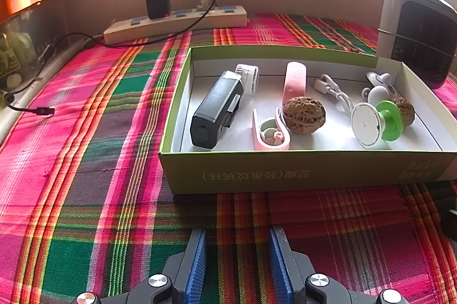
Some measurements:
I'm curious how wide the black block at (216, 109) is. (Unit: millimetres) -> 24 millimeters
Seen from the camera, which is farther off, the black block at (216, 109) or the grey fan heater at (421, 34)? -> Probably the grey fan heater.
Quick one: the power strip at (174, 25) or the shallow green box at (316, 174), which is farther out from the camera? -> Looks like the power strip.
